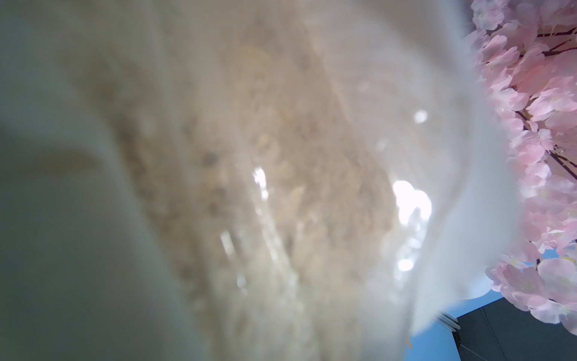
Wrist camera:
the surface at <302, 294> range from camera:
0.11 meters.
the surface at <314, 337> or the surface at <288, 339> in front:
The surface at <314, 337>.
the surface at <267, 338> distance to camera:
0.06 meters.
